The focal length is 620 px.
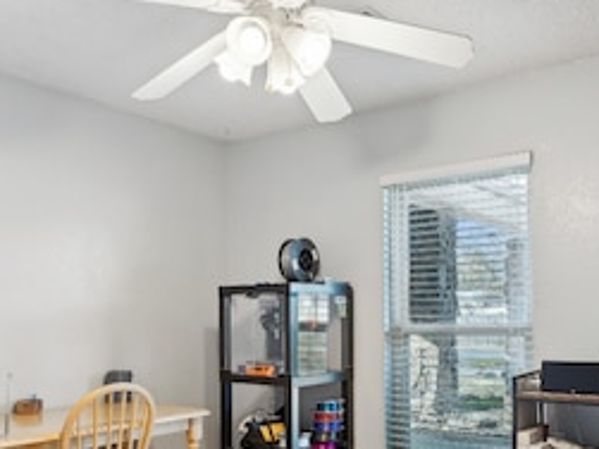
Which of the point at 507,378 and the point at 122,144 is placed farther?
the point at 122,144

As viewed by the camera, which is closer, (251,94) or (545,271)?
(545,271)

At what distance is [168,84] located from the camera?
2.40m

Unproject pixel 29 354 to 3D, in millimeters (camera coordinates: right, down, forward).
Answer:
(-1368, 696, 3268)

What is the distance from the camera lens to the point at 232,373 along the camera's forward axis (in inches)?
138

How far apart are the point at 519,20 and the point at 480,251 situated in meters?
1.14

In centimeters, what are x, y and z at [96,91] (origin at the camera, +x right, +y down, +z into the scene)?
(-106, -67, 360)

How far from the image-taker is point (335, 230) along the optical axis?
3.81 meters

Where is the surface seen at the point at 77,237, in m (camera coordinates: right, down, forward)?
(-1.20, 0.11, 3.57)

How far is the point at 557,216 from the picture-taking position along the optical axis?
293cm

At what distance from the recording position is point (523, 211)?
10.1 feet

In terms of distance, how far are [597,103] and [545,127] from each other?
0.26 meters

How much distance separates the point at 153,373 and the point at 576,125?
2.75 m

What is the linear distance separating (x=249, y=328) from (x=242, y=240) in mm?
868

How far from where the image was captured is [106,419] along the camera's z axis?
281 centimetres

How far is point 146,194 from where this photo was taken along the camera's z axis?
395 centimetres

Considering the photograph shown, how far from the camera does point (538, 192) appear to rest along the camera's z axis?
3003 mm

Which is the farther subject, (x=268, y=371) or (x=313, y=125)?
(x=313, y=125)

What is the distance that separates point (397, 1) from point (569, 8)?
2.26ft

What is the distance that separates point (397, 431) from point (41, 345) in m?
1.98

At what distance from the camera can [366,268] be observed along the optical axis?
3.63 m
